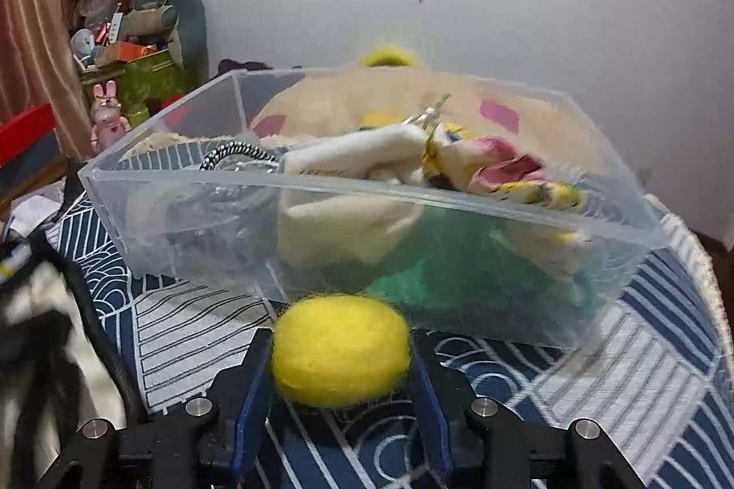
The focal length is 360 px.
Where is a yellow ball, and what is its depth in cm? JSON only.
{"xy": [342, 351], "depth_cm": 9.5}
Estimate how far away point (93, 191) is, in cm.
14.5
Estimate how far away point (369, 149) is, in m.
0.133
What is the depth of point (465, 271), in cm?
11.9
